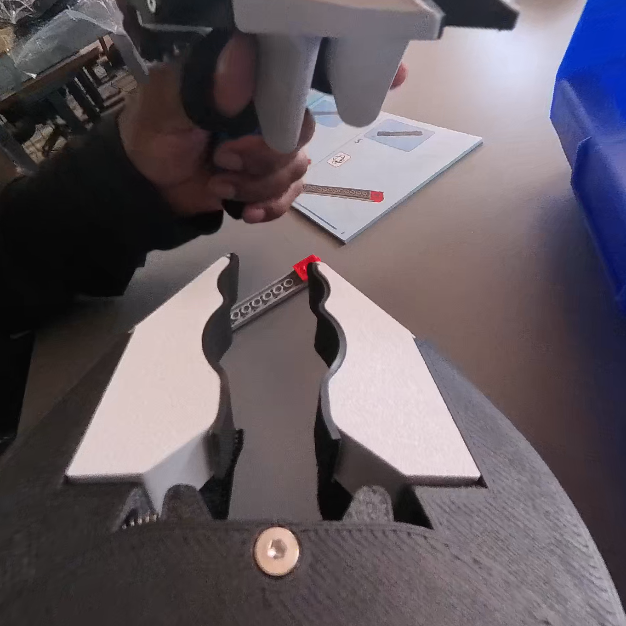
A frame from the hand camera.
From where this photo was taken, how far away is the surface at 234,346? Write numbers in words. two hundred twenty-six millimetres
I need to know if the surface at 1,56 is closer than 3000 millimetres to the camera. yep
What's the length of the vector from the surface at 268,167 to the surface at 37,256? Write numbers in words. one hundred eighty-two millimetres
I need to know if the surface at 377,450 is closer than 130 millimetres to the camera. yep
From the camera, how far is the surface at 268,167? Write numbers in words. one hundred ninety-five millimetres
Estimate the distance from the camera to the surface at 165,328. Write numbers in words. ninety-three millimetres
From this vantage point, how far off is the surface at 37,256? Write numbers in words. two hundred forty-three millimetres
Tell me how far into the scene the surface at 59,59 sits, measured from the camera. Write numbers in words. one thousand three hundred twenty-two millimetres
